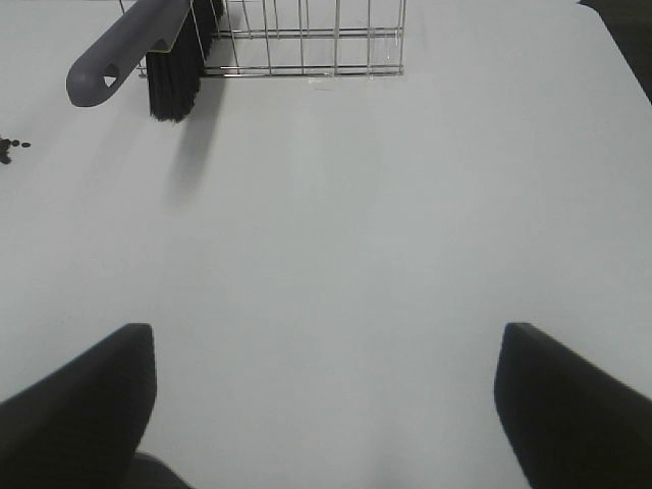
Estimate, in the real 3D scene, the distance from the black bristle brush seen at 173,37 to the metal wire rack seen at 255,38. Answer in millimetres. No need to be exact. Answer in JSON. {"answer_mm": 162}
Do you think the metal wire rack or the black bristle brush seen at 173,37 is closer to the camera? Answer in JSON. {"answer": "black bristle brush"}
